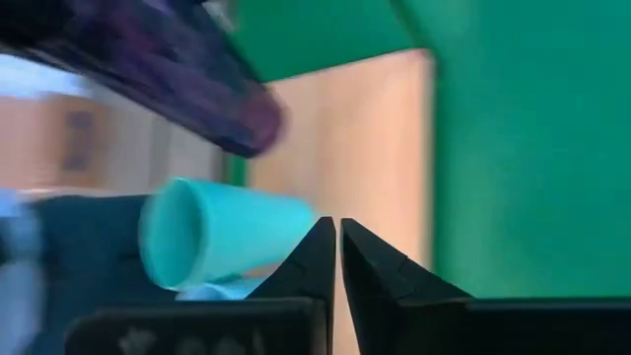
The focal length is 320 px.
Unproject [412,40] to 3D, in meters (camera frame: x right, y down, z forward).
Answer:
(0.098, -0.135, 0.320)

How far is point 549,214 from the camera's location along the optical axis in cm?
24.2

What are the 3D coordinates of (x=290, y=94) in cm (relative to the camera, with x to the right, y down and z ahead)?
(-2.6, -8.8, 34.4)

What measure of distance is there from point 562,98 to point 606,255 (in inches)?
4.69

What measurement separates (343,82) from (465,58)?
112 millimetres

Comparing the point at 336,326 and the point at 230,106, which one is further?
the point at 336,326

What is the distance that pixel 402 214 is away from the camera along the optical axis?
0.260m

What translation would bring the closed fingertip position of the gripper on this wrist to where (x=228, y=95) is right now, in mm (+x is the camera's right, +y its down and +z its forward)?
(-70, -74, 113)

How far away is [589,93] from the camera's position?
237 mm

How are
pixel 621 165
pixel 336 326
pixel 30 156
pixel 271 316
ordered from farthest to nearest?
pixel 30 156, pixel 336 326, pixel 621 165, pixel 271 316

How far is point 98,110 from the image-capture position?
7.937 ft

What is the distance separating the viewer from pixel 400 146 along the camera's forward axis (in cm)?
26.7

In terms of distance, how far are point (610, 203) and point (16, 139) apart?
9.358ft

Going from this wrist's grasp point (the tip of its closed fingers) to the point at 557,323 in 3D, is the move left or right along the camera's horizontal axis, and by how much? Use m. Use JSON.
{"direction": "right", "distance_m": 0.017}

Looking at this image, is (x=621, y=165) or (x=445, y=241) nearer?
(x=621, y=165)

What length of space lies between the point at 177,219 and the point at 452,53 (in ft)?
0.934

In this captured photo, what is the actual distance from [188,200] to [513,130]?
0.889ft

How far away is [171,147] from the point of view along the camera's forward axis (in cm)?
208.2

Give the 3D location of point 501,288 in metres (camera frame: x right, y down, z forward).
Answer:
(0.150, 0.090, 0.255)

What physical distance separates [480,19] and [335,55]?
152 millimetres

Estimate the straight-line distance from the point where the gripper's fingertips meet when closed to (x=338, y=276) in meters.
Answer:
0.188

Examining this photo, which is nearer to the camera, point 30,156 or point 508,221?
point 508,221

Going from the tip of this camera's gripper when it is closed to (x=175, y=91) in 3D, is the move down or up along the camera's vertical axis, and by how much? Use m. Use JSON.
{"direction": "up", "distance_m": 0.071}

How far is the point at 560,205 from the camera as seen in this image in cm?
23.9

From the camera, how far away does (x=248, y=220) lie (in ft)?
0.810

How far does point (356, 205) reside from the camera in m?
0.284

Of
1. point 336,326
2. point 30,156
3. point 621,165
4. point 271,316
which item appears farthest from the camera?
point 30,156
